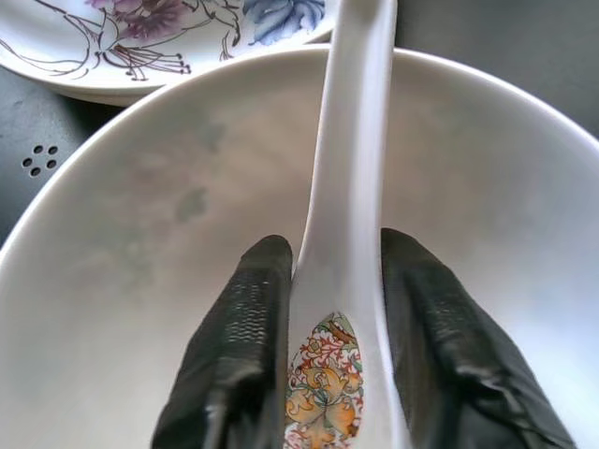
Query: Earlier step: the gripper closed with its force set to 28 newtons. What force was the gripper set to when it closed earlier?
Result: 28 newtons
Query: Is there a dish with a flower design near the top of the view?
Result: Yes, at the top left
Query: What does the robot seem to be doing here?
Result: Handling a spoon over a bowl
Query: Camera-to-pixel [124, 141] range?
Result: approximately 10.2 centimetres
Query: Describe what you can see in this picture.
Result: A dark two-fingered gripper holds a white spoon with a floral pattern over a large pale bowl, with part of a flower-decorated dish behind it on a dark surface.
